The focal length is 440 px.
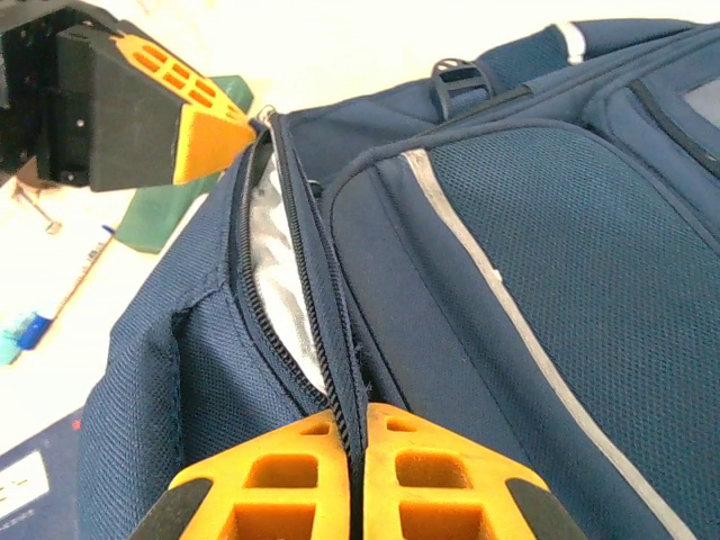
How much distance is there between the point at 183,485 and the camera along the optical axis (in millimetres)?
62

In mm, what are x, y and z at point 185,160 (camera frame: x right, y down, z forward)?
(-71, -43, 175)

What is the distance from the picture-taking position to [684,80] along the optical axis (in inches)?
9.59

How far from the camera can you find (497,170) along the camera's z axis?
21.2 cm

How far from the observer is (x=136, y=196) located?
0.437 meters

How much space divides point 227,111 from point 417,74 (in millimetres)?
272

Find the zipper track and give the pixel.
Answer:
(300,261)

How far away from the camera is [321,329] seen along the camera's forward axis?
9.0cm

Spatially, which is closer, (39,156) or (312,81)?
(39,156)

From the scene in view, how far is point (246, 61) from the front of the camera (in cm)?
49.7

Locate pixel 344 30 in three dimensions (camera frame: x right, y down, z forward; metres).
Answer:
(-0.019, -0.256, 0.469)

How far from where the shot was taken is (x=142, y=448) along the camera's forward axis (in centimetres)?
11.6

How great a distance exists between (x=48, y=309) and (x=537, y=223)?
0.463 meters

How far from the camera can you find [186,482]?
63mm

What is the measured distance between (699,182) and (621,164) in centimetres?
4.3

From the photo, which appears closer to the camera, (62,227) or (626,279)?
(626,279)

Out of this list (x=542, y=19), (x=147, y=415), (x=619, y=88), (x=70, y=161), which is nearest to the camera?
(x=147, y=415)

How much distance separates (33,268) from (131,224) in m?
0.140
